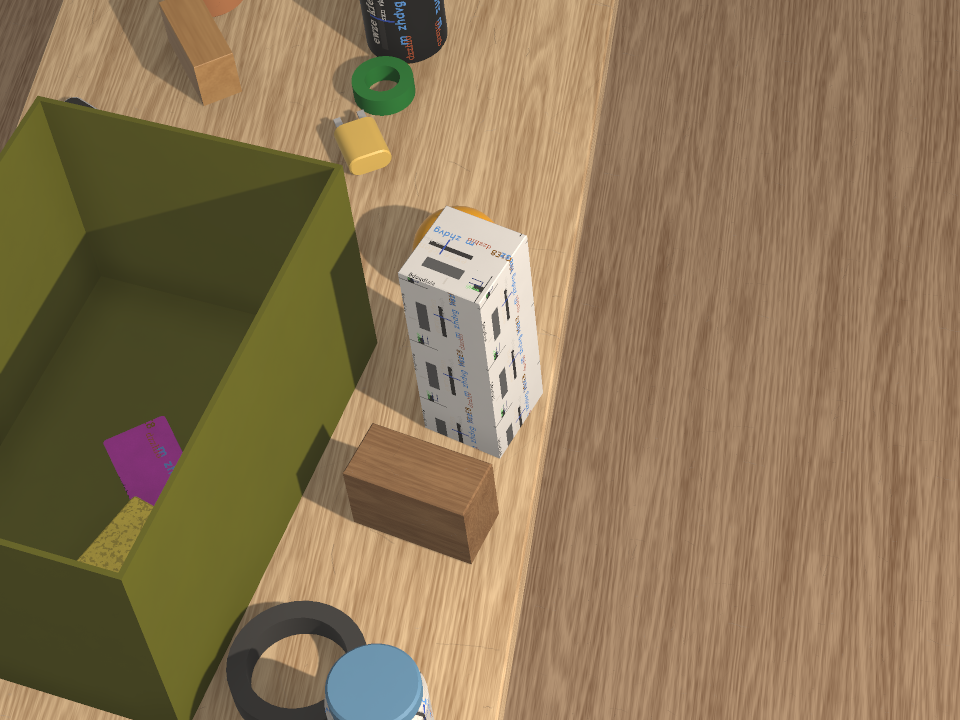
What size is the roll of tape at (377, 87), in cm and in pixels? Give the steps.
Real size: about 5.5 cm
Edges: (353, 92), (413, 80)
Apparent size = sqrt((413 - 353)^2 + (92 - 80)^2) = 61 px
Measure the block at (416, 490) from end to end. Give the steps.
Real size: about 12.3 cm
Edges: (347, 465), (495, 519)
Apparent size = sqrt((495 - 347)^2 + (519 - 465)^2) = 158 px
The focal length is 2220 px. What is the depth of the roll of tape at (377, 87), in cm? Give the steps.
Depth = focal length * real size / apparent size = 2220 * 5.5 / 61 = 200.2 cm
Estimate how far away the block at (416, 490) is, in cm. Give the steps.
Depth = focal length * real size / apparent size = 2220 * 12.3 / 158 = 172.8 cm
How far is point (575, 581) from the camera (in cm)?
250.3
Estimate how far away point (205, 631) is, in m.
1.62
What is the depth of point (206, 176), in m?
1.73
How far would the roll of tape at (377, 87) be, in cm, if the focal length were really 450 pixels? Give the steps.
Depth = focal length * real size / apparent size = 450 * 5.5 / 61 = 40.6 cm
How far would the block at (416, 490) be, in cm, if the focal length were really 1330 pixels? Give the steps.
Depth = focal length * real size / apparent size = 1330 * 12.3 / 158 = 103.5 cm
